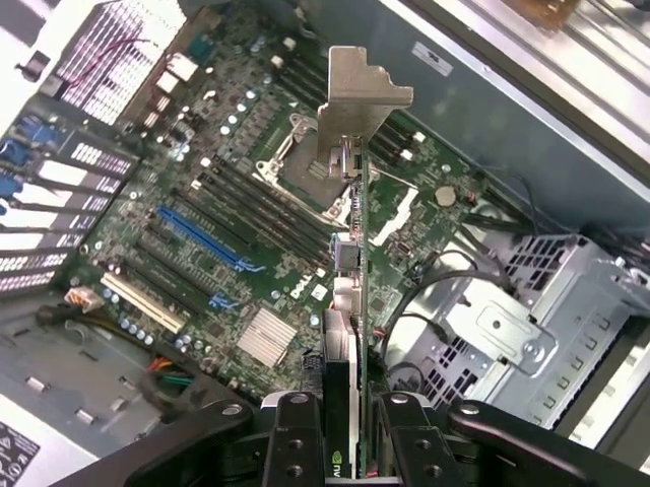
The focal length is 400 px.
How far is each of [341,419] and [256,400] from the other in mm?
283

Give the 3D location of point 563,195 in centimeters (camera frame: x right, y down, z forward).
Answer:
(19.3, -4.3, 32.1)

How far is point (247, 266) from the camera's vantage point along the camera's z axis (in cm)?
36.8

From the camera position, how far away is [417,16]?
233mm

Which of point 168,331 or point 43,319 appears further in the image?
point 168,331

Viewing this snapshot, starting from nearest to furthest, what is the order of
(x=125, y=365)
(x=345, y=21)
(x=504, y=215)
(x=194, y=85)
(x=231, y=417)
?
(x=231, y=417) → (x=345, y=21) → (x=125, y=365) → (x=194, y=85) → (x=504, y=215)

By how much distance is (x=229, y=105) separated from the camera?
0.377 meters

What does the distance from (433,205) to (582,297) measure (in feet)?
0.480

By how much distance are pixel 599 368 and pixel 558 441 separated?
0.287 meters

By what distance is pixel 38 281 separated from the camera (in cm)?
34.7

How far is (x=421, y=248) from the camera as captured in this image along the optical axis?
15.15 inches

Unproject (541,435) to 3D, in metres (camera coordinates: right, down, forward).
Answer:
(0.048, 0.042, 0.087)

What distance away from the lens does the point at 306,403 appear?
101 millimetres

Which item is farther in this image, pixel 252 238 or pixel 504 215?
pixel 504 215

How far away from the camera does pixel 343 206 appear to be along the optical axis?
37.8 cm

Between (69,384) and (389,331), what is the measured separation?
26.3 centimetres

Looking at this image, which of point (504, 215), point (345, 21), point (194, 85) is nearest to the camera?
point (345, 21)

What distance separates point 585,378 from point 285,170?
307 millimetres

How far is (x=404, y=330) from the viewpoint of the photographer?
399 millimetres

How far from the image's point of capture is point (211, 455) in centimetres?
9.0

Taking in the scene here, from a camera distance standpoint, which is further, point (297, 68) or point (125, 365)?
point (297, 68)

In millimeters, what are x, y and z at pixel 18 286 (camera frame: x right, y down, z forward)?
(-252, 32, 326)

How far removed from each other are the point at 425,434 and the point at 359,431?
0.151ft
